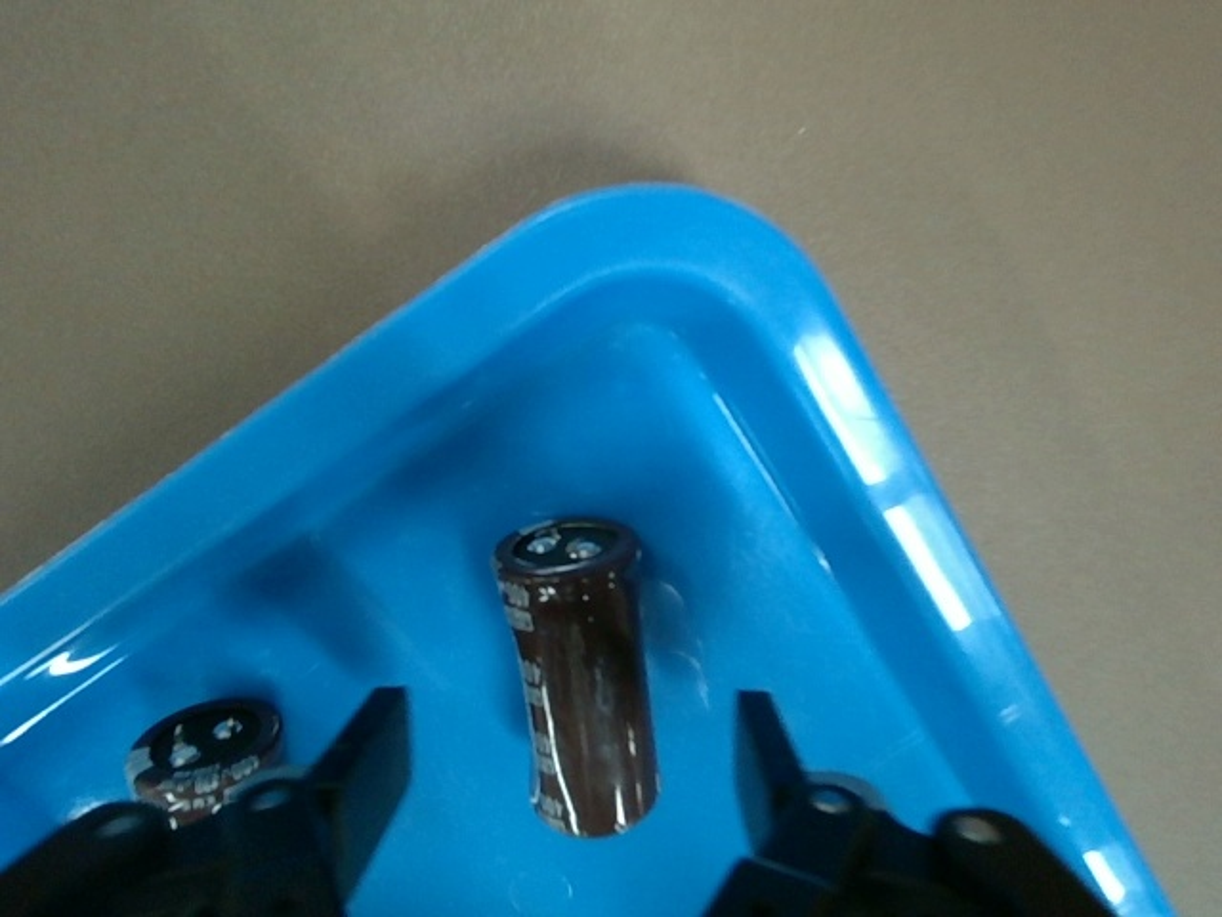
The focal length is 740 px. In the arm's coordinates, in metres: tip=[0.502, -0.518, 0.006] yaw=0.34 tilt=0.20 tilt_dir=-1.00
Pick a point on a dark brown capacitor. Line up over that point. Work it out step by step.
Dark brown capacitor: at (579, 688)
Where the gripper would land: (570, 746)
Error right in the image: about 0.002 m
Error up in the image: about 0.025 m
Image right, in the arm's axes = (cos(yaw), sin(yaw)) = (cos(0.34), sin(0.34)) = (0.943, 0.333)
Image up, in the arm's axes = (-sin(yaw), cos(yaw)) = (-0.333, 0.943)
Move = error right * image right + error up * image up = 0.002 * (0.943, 0.333) + 0.025 * (-0.333, 0.943) = (-0.006, 0.024) m
New position = tip + move = (0.502, -0.518) + (-0.006, 0.024) = (0.496, -0.494) m
Distance to move = sqrt((-0.006)^2 + 0.024^2) = 0.025 m
Already lined up (within 0.02 m)? 0.025 >= 0.02, so no
